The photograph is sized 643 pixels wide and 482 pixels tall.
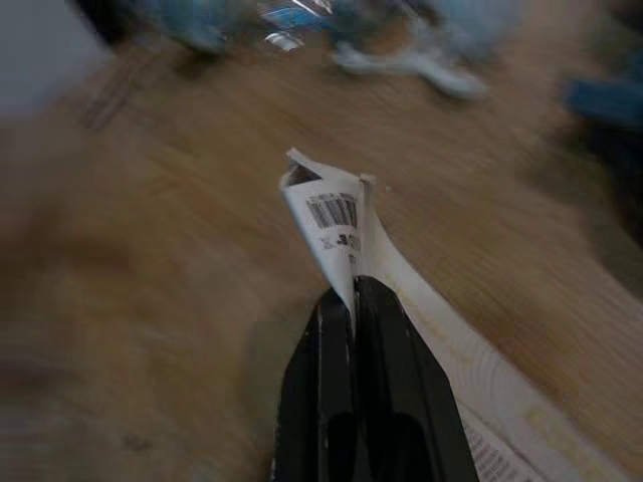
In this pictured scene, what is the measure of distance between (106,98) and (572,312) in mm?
362

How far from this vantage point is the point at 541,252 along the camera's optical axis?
0.153m

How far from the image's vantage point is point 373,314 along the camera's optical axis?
0.273 feet

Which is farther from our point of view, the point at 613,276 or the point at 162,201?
the point at 162,201

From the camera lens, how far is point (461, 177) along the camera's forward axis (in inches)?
7.20

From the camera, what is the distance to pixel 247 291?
18.2 cm

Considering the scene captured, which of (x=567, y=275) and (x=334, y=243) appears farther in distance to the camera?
(x=567, y=275)

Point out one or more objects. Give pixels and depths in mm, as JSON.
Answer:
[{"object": "paper scrap", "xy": [336, 222], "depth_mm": 106}]

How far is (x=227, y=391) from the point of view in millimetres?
159

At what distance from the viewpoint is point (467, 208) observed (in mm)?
173

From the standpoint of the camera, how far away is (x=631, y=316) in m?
0.131

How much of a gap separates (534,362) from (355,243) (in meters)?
0.075

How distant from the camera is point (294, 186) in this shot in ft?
0.356

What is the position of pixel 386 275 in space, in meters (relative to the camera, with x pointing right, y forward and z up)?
(0.023, 0.137, -0.013)

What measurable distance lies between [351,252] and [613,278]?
4.01 inches

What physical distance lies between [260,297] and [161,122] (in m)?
0.176

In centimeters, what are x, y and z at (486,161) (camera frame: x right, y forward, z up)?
(7.7, 18.4, 3.4)

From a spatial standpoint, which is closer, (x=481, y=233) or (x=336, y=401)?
(x=336, y=401)
